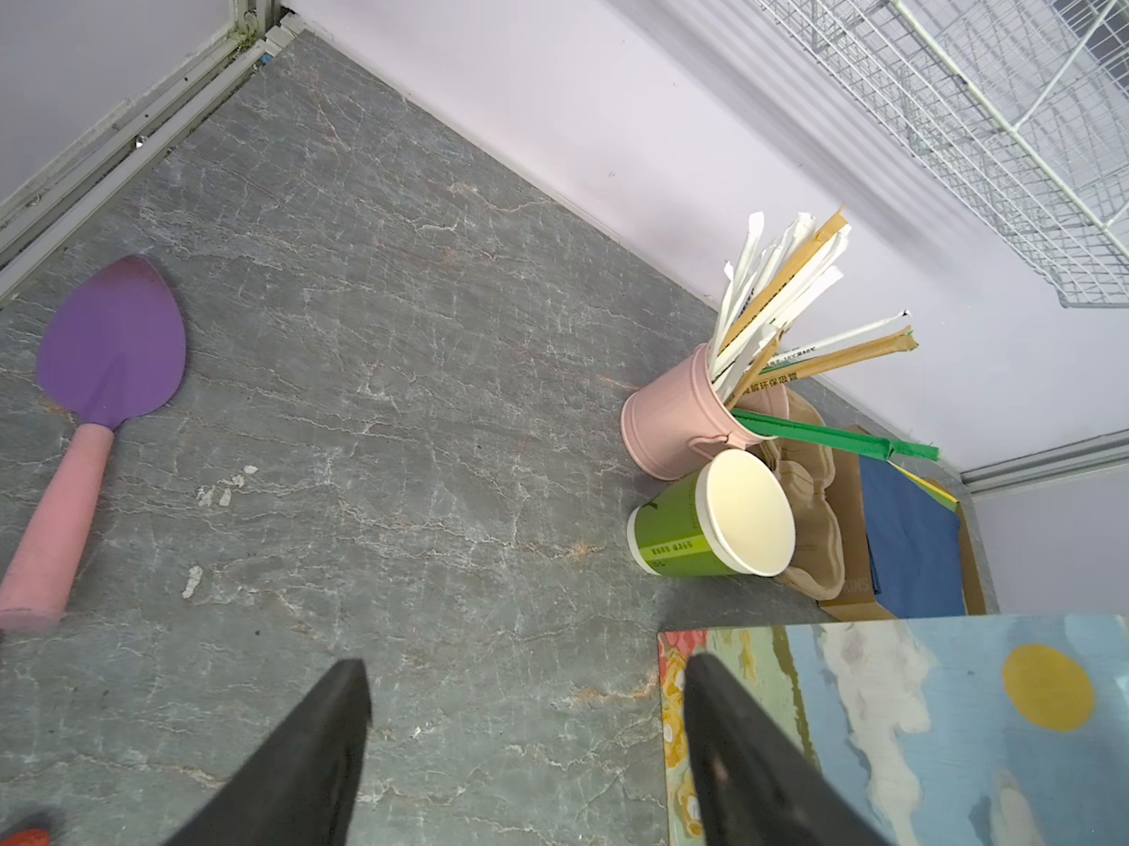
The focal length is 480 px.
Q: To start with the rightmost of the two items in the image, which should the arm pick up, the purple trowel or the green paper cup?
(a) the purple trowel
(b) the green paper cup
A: b
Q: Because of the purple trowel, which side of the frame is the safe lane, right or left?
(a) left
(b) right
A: b
